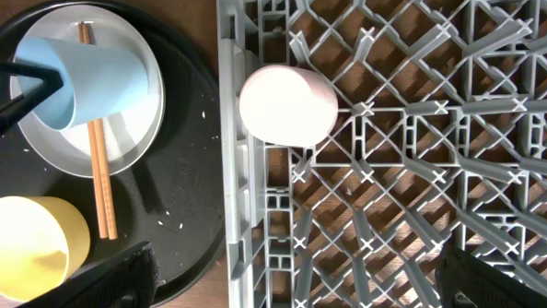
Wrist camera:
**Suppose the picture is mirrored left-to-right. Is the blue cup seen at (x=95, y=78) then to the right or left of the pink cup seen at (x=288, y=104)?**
right

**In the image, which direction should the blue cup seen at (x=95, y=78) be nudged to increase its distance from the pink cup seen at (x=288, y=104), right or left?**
left

